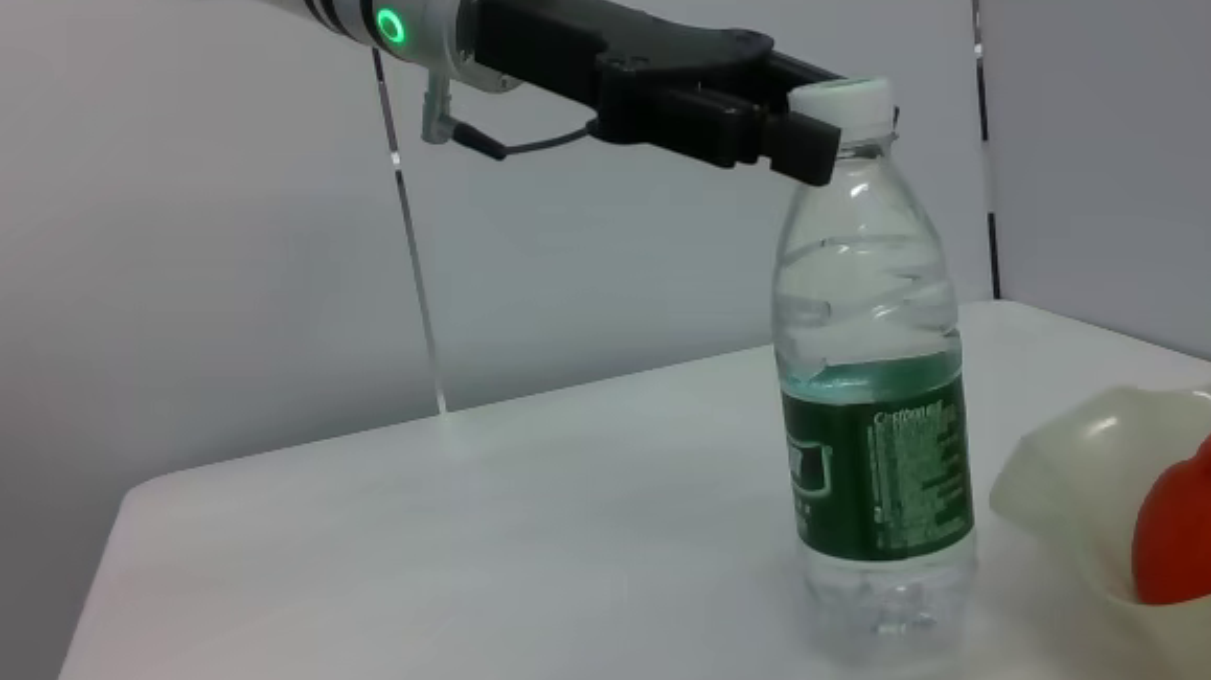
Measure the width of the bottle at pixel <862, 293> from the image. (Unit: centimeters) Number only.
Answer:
6
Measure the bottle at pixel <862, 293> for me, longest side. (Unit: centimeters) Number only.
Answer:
20
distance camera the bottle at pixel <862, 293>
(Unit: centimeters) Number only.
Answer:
42
